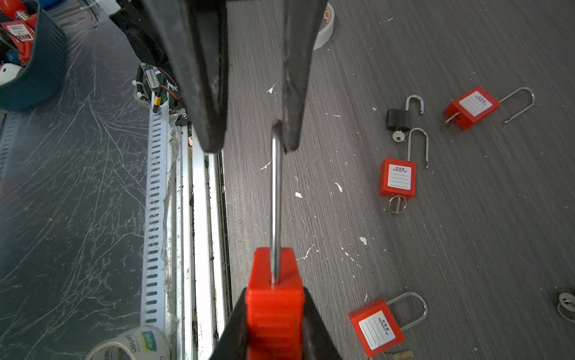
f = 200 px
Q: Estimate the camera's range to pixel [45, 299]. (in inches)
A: 12.8in
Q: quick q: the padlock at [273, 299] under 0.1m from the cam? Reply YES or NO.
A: YES
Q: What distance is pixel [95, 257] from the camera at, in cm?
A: 33.1cm
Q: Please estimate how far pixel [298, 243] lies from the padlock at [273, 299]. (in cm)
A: 22.3cm
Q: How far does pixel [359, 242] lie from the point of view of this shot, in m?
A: 0.272m
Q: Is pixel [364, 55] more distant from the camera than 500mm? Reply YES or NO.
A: NO
